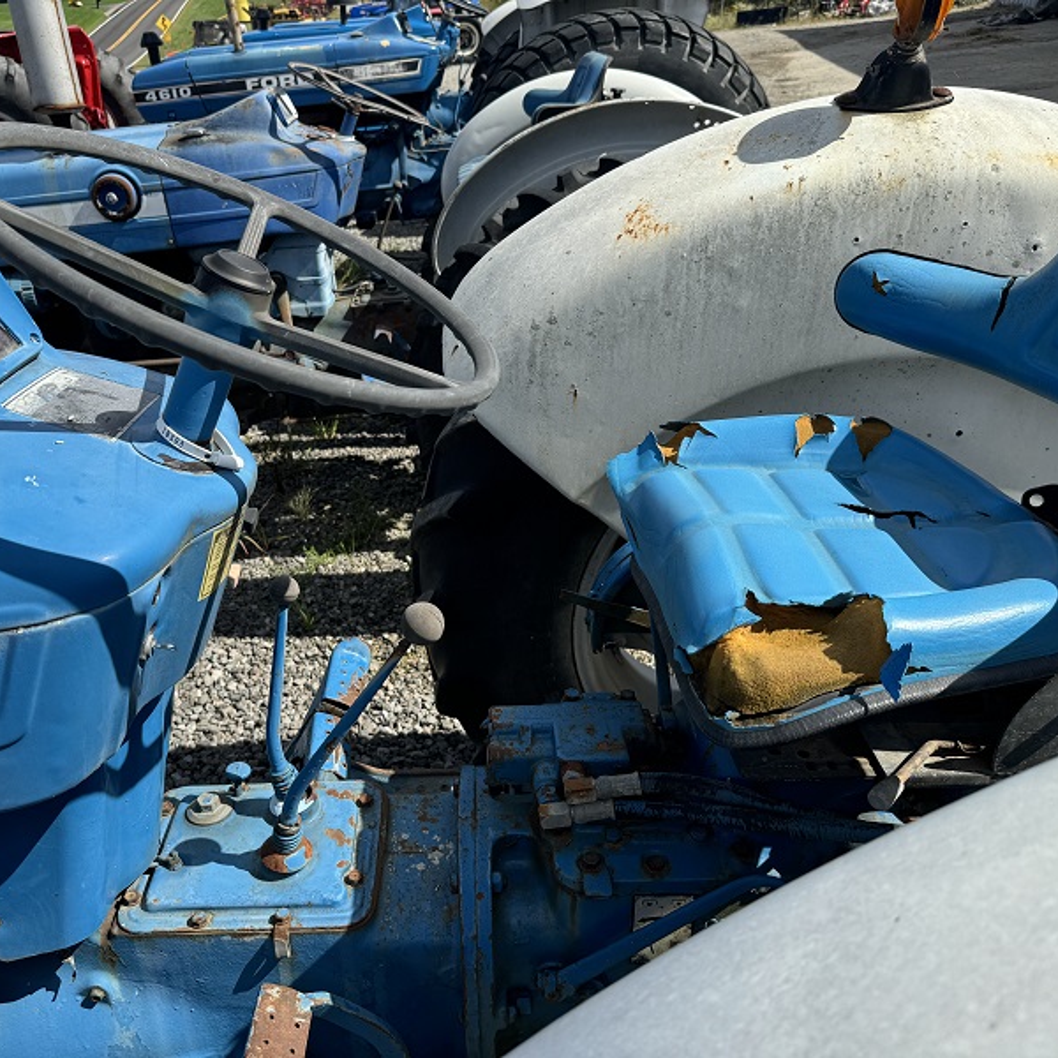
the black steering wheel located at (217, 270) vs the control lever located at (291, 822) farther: the control lever
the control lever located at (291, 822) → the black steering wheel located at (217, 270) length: 47 centimeters
